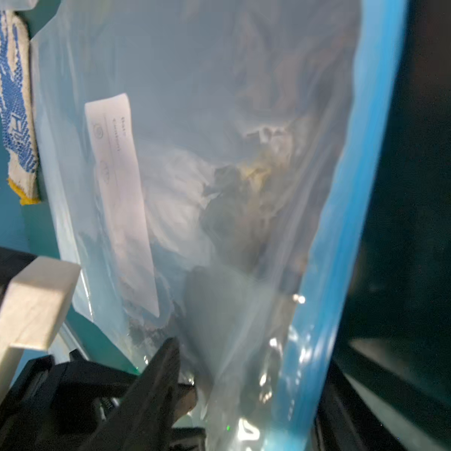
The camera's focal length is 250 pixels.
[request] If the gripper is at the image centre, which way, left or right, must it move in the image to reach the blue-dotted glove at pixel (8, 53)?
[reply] left
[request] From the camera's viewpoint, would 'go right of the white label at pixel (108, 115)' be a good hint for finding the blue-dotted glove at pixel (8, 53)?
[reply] no
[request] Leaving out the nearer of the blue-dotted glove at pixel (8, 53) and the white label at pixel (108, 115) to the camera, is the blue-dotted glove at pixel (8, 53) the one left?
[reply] yes
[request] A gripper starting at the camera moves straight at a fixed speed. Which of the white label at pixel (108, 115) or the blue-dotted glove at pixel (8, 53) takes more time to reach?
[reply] the blue-dotted glove
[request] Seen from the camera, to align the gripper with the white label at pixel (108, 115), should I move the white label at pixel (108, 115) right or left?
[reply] right
